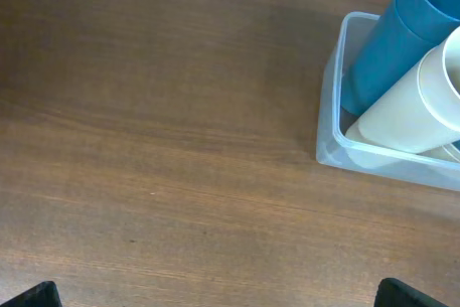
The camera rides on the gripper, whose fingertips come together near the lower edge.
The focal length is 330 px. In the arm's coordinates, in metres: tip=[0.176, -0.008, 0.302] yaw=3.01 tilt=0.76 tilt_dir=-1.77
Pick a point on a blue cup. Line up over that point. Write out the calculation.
Blue cup: pixel (417, 23)
Where the gripper would land: (203, 287)
Offset right in the image ≈ 0.190 m
Offset up in the image ≈ 0.235 m
Image right, in the arm's axes = (cos(yaw), sin(yaw)) = (cos(3.01), sin(3.01)) = (-0.991, 0.131)
Image up, in the arm's axes = (-sin(yaw), cos(yaw)) = (-0.131, -0.991)
Move = offset right * image right + offset up * image up = 0.190 * (-0.991, 0.131) + 0.235 * (-0.131, -0.991) = (-0.219, -0.208) m
Goal = tip + move = (0.176, -0.008) + (-0.219, -0.208) = (-0.043, -0.216) m
Length of the move = sqrt((-0.219)^2 + (-0.208)^2) = 0.302 m
Lined up before the move (within 0.02 m)? 0.302 >= 0.02, so no
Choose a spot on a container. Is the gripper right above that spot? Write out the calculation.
Container: pixel (410, 167)
Where the gripper would land: (203, 287)
Offset right in the image ≈ 0.243 m
Offset up in the image ≈ 0.137 m
Image right, in the arm's axes = (cos(yaw), sin(yaw)) = (cos(3.01), sin(3.01)) = (-0.991, 0.131)
Image up, in the arm's axes = (-sin(yaw), cos(yaw)) = (-0.131, -0.991)
Move = offset right * image right + offset up * image up = 0.243 * (-0.991, 0.131) + 0.137 * (-0.131, -0.991) = (-0.259, -0.104) m
Goal = tip + move = (0.176, -0.008) + (-0.259, -0.104) = (-0.083, -0.112) m
Length of the move = sqrt((-0.259)^2 + (-0.104)^2) = 0.279 m
Lined up (within 0.02 m)? 0.279 >= 0.02, so no
